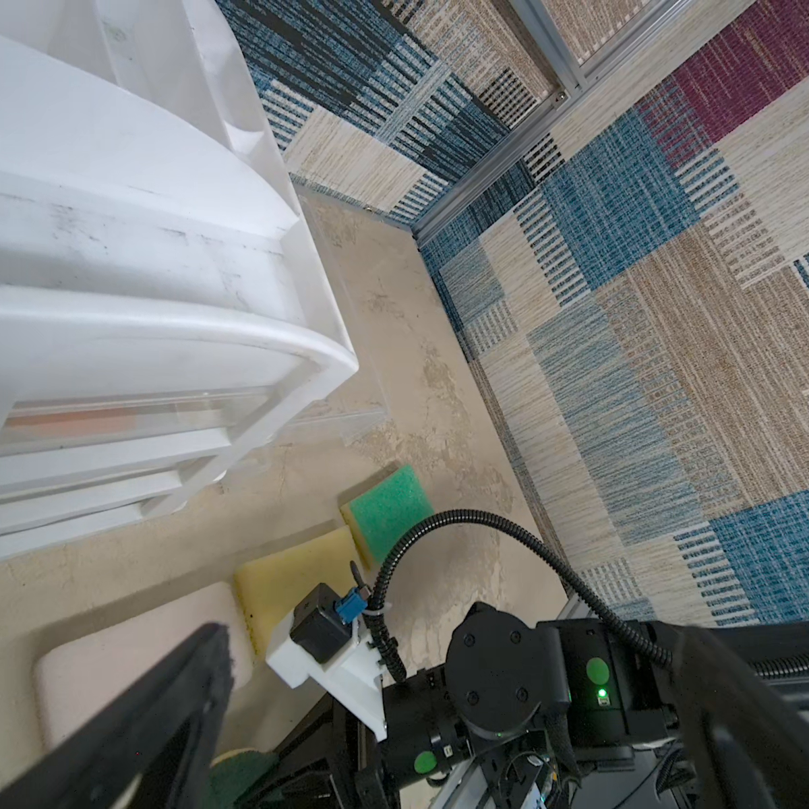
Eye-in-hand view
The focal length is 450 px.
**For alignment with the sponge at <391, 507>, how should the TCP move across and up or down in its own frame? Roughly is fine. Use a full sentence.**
The alignment correction needed for the sponge at <391, 507> in the gripper's frame is 8 centimetres left and 26 centimetres down.

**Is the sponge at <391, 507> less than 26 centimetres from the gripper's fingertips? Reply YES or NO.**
NO

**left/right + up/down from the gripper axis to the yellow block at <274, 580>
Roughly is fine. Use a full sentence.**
The sideways and vertical offset from the gripper's axis to the yellow block at <274, 580> is 16 centimetres left and 22 centimetres down.

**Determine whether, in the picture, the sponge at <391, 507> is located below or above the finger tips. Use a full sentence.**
In the picture, the sponge at <391, 507> is above the finger tips.

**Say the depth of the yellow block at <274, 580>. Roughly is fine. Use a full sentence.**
Measured from the camera, the yellow block at <274, 580> is 38 centimetres away.

